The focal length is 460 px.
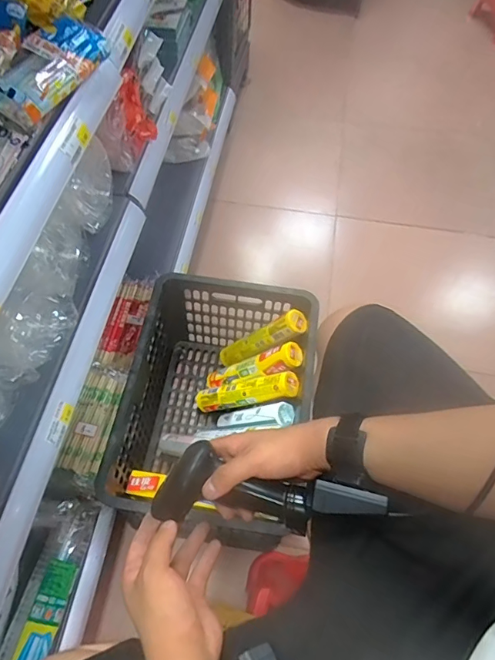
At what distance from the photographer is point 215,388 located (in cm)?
103.2

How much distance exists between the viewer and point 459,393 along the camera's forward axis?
51.0cm

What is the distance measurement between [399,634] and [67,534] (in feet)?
1.922

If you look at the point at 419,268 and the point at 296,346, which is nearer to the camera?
the point at 296,346

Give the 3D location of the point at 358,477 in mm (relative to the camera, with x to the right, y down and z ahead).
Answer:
(104, 140, 432)

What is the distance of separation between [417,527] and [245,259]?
1.191 m

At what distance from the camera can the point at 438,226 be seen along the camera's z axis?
144.4 cm

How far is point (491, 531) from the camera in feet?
1.289

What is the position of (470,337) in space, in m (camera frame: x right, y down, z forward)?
(0.617, 0.024, 1.308)

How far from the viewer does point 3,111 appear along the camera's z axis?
0.473 m

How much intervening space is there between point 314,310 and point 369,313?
411 mm

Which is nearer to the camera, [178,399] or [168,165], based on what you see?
[178,399]

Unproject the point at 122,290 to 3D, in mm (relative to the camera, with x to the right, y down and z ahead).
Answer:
(-281, -87, 1034)

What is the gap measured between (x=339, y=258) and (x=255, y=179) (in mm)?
529

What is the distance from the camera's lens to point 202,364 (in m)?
1.158

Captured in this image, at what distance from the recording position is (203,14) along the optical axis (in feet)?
3.919

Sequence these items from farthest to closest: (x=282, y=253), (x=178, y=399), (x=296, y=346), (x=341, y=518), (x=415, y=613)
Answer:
(x=282, y=253) > (x=178, y=399) > (x=296, y=346) > (x=341, y=518) > (x=415, y=613)

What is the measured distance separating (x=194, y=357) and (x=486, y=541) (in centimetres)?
85.2

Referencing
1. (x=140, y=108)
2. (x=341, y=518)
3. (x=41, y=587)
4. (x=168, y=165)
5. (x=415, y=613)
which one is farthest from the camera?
(x=168, y=165)

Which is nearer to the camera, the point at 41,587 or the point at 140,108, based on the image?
the point at 41,587

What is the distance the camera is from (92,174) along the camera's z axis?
753 mm

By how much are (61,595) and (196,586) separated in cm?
40.6

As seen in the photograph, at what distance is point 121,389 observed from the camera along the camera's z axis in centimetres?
86.3
